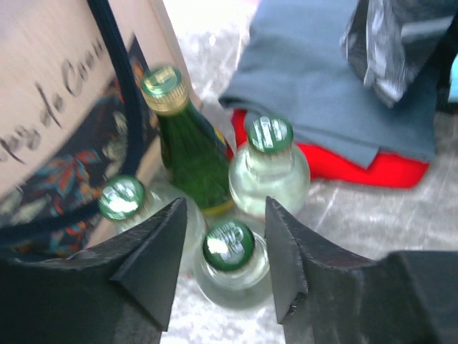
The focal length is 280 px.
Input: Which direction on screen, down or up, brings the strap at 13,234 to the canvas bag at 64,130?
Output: Up.
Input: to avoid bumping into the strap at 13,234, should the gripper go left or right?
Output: Right.
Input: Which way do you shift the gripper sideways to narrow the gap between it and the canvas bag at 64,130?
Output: Left.
